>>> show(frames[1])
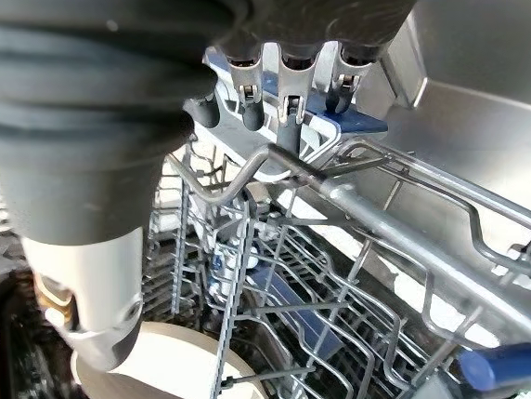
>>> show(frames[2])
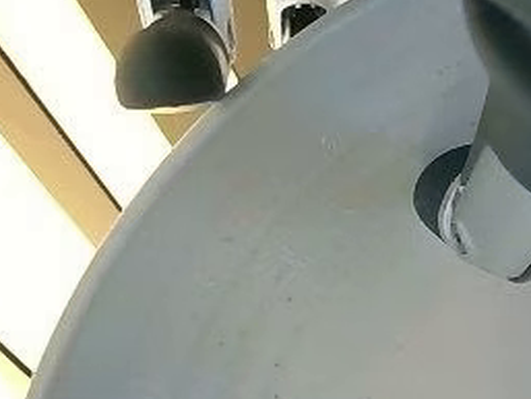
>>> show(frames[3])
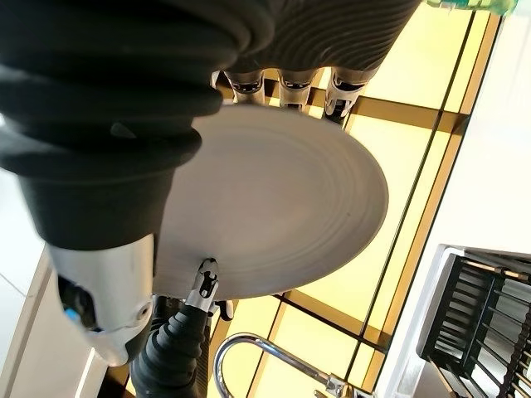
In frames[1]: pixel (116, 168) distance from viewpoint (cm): 7
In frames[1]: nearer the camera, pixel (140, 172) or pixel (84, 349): pixel (140, 172)
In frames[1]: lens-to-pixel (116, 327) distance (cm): 11
